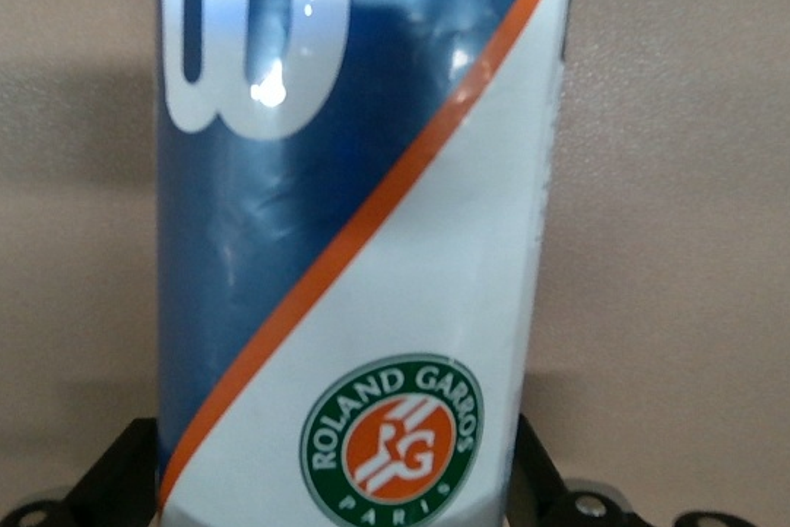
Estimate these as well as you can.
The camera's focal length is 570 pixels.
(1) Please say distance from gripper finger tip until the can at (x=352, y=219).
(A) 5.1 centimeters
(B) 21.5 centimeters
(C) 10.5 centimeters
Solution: (C) 10.5 centimeters
